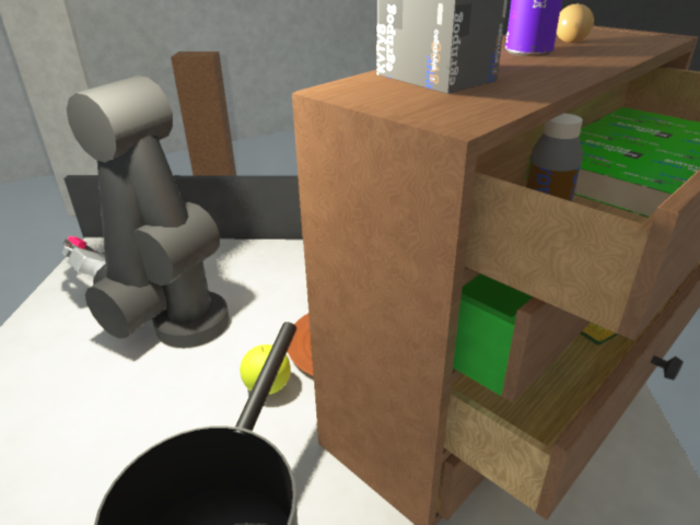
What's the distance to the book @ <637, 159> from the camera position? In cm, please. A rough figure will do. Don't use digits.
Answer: Fifty-six centimetres
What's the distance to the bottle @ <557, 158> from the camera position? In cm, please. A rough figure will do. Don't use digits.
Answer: Forty-six centimetres
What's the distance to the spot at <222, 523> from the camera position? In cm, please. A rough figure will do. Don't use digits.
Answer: Sixty-five centimetres
